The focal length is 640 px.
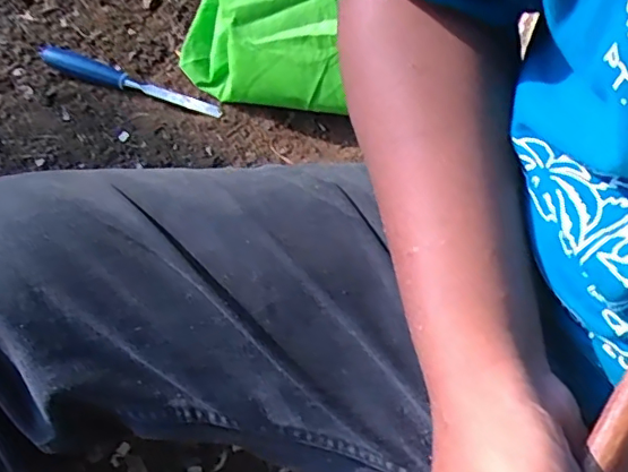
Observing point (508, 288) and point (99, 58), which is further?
point (99, 58)

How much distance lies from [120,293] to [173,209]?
0.189ft

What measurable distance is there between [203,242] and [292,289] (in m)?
0.059

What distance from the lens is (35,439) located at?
1.294ft

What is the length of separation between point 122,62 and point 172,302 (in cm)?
48.6

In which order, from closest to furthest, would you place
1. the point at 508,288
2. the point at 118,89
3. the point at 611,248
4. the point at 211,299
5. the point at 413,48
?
the point at 611,248
the point at 508,288
the point at 413,48
the point at 211,299
the point at 118,89

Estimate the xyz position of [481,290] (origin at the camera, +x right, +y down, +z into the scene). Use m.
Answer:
(0.068, 0.022, 0.257)

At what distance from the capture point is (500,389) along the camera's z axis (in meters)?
0.233

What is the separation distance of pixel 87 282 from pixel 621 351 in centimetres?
27.8

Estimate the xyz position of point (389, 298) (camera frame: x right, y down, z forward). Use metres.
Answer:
(0.043, 0.036, 0.363)

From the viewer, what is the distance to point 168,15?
2.519 feet

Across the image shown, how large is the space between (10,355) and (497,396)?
11.26 inches

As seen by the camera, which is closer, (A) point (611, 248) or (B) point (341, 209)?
(A) point (611, 248)

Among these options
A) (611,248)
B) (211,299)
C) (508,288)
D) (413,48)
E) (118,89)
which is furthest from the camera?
(118,89)

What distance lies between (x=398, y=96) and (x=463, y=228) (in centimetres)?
7.1

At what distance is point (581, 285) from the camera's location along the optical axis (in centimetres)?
26.2

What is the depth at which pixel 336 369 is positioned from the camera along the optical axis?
36.2 centimetres

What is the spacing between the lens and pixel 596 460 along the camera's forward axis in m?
0.223

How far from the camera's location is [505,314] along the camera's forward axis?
25.4 centimetres

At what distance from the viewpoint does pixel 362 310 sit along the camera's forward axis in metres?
0.361

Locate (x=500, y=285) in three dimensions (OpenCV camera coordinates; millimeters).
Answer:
(76, 20, 259)

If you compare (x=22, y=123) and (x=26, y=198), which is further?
(x=22, y=123)

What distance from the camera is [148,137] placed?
2.286ft
